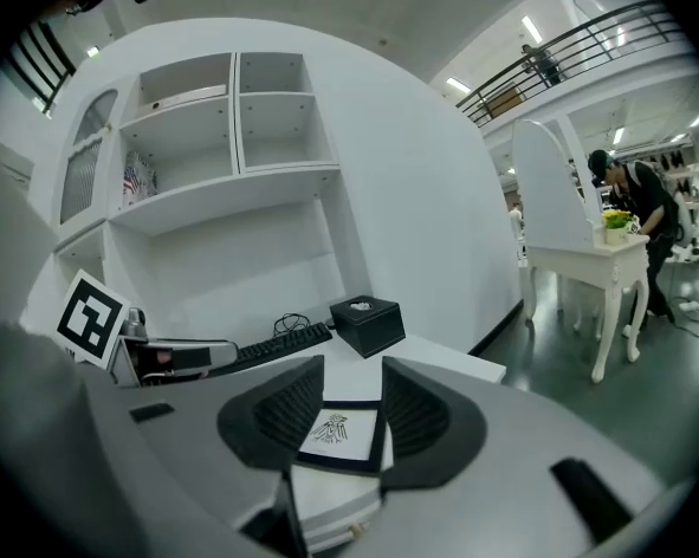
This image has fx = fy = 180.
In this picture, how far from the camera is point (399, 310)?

about 42.3 cm

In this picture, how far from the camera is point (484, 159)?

about 129.8 cm

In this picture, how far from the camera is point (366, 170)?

about 78.8 cm

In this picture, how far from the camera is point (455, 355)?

about 30.7 cm

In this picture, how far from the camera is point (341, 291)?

about 77.6 cm

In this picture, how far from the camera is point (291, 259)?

about 70.5 cm

